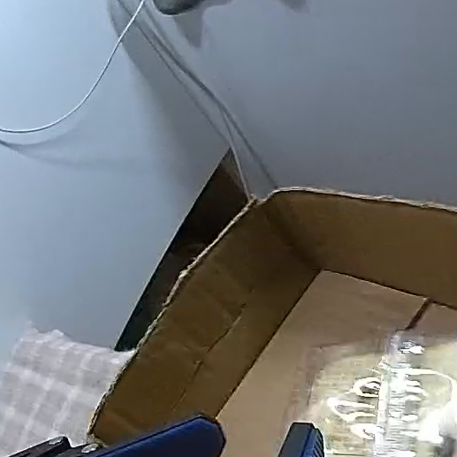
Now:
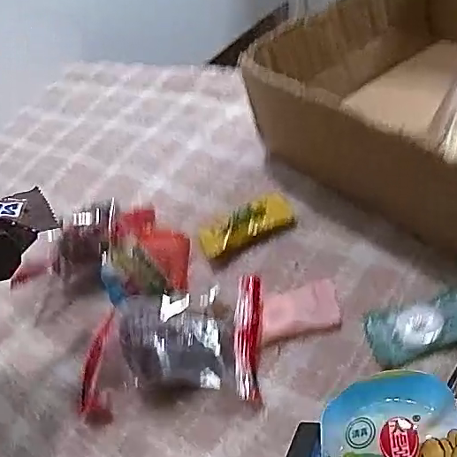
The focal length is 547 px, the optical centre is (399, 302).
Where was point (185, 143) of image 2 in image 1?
out of view
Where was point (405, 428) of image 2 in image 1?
out of view
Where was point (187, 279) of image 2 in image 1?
out of view
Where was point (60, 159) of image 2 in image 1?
out of view
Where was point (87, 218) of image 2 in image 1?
out of view
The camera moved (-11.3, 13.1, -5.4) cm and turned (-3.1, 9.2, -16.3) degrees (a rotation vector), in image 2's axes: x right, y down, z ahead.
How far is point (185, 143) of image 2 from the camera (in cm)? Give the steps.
Same point in image 1: out of view, so can't triangulate
Estimated depth ≈ 31.9 cm
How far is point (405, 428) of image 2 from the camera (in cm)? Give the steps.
Same point in image 1: out of view, so can't triangulate
Estimated depth ≈ 11.2 cm
